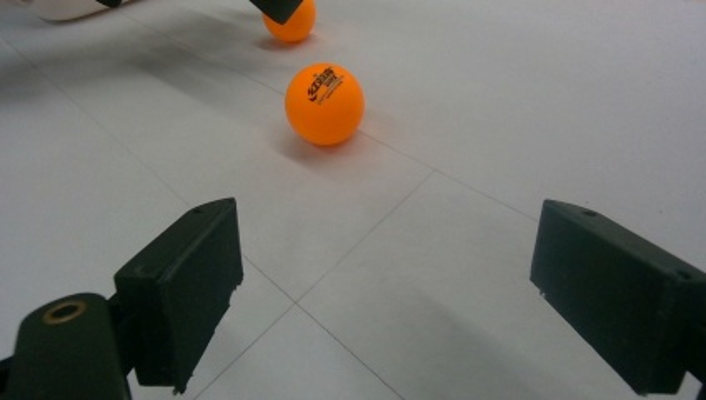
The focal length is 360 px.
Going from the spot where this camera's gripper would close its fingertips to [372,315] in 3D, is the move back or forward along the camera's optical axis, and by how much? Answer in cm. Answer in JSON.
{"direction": "forward", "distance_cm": 1.8}

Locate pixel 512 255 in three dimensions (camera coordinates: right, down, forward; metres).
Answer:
(0.064, 0.022, 0.144)

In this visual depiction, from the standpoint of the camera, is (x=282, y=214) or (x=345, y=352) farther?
(x=282, y=214)

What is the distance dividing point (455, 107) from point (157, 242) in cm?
18.4

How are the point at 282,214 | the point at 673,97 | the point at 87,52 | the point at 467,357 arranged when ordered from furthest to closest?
1. the point at 87,52
2. the point at 673,97
3. the point at 282,214
4. the point at 467,357

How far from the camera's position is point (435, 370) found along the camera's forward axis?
116mm

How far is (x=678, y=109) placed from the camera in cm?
20.1

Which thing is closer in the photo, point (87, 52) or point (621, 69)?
point (621, 69)

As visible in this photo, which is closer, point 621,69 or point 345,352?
point 345,352

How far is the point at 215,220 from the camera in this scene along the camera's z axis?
82 millimetres

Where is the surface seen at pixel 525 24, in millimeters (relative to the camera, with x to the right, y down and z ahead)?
(136, -138, 284)

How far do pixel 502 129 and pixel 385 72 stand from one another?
9.0 cm

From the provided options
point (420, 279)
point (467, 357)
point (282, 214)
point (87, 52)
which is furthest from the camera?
point (87, 52)

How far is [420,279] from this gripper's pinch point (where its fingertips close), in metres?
0.040

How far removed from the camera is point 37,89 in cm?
25.6

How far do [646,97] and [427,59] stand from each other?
13.3 centimetres

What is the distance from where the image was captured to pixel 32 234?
0.541 ft

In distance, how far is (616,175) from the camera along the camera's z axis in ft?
0.555

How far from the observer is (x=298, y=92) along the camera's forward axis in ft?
0.558

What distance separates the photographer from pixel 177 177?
0.186 m

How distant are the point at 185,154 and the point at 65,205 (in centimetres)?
6.1

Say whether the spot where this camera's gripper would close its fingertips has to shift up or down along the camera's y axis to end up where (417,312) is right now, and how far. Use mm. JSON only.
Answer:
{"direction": "down", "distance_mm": 34}

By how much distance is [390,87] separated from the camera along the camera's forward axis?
232mm

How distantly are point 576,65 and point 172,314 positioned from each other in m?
0.273

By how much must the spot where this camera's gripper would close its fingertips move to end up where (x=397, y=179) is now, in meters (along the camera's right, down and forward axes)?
(0.013, -0.016, 0.064)

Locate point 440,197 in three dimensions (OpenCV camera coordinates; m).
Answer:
(0.040, -0.001, 0.167)
